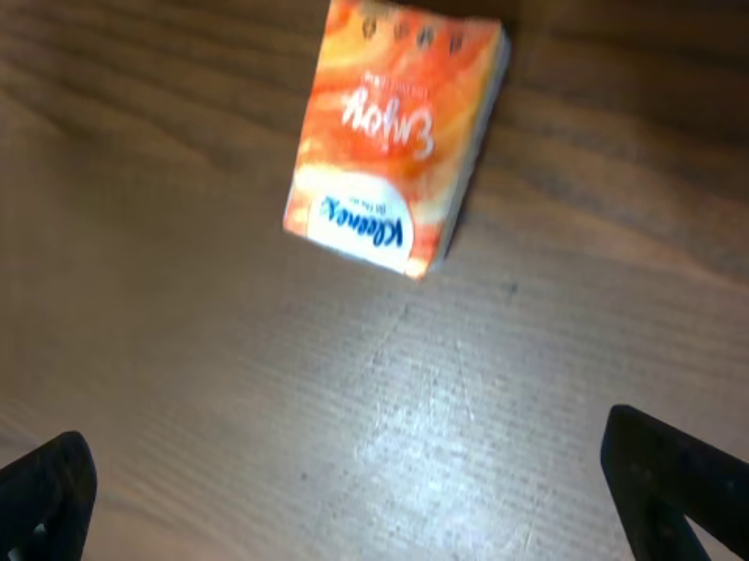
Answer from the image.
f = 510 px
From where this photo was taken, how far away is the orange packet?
141 mm or so.
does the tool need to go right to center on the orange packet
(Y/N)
Y
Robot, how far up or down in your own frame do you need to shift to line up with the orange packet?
That's 67 mm up, gripper frame.
